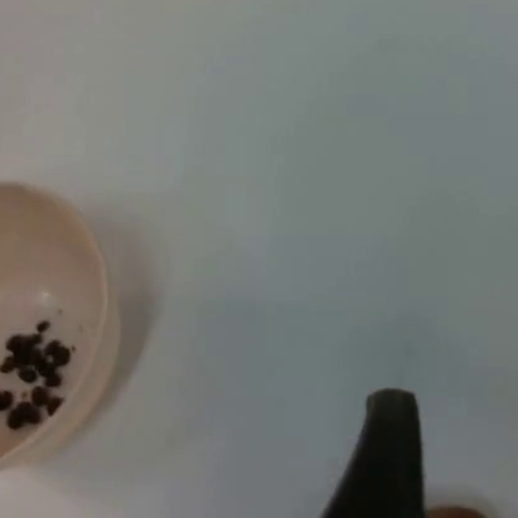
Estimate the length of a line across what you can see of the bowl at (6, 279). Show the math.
True size ≈ 13.1 cm
Edges: (32, 187), (32, 456)
Apparent size = 456 - 187 = 269 px
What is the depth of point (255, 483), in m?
0.384
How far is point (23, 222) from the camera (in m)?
0.409
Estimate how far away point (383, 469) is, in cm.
9.2
